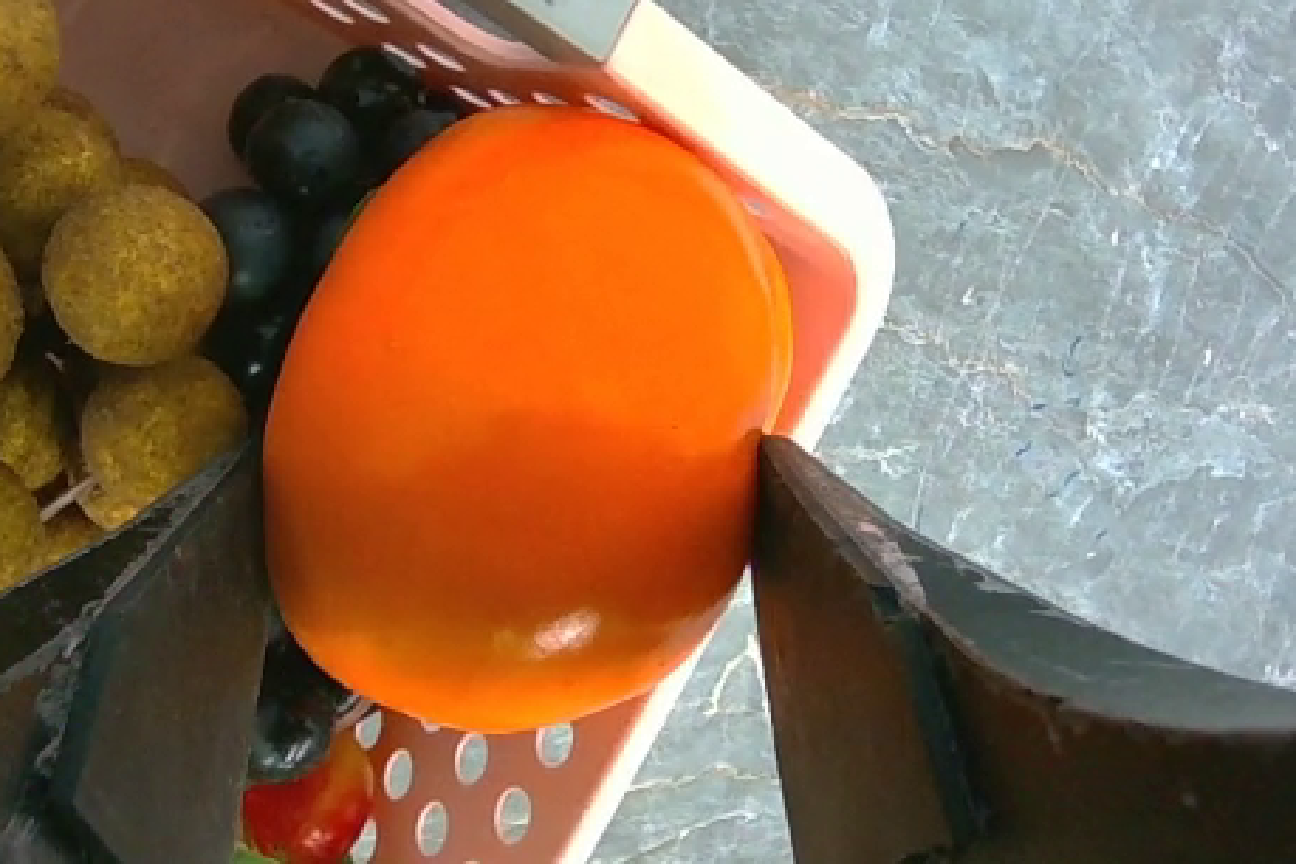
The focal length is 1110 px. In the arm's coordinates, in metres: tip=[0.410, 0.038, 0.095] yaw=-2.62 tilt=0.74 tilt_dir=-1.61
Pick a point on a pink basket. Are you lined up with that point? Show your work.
Pink basket: pixel (794, 176)
Where the gripper would land if it went straight down: (510, 456)
Gap right in the image ≈ 0.042 m
Gap up in the image ≈ 0.036 m
Image right, in the arm's axes = (cos(yaw), sin(yaw)) = (cos(-2.62), sin(-2.62)) = (-0.867, -0.498)
Image up, in the arm's axes = (-sin(yaw), cos(yaw)) = (0.498, -0.867)
Move = gap right × image right + gap up × image up = 0.042 × (-0.867, -0.498) + 0.036 × (0.498, -0.867) = (-0.018, -0.052) m
New position = tip + move = (0.410, 0.038) + (-0.018, -0.052) = (0.392, -0.014) m
Distance to move = √((-0.018)² + (-0.052)²) = 0.055 m
Lined up (within 0.02 m)? 0.055 ≥ 0.02, so no
